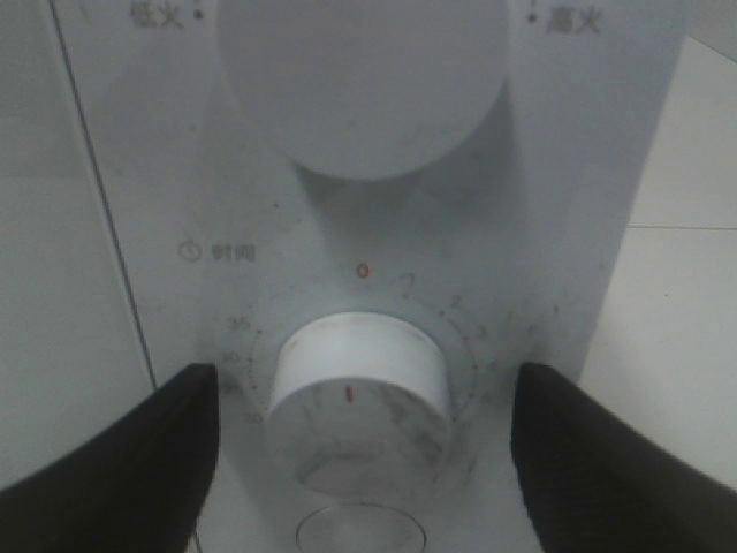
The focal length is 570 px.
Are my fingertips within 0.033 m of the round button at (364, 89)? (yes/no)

no

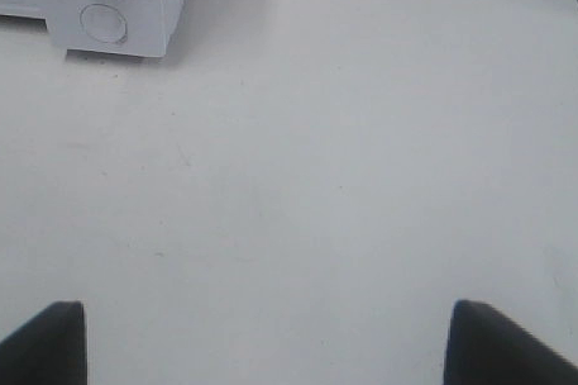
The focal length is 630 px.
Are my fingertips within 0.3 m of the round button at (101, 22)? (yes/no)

no

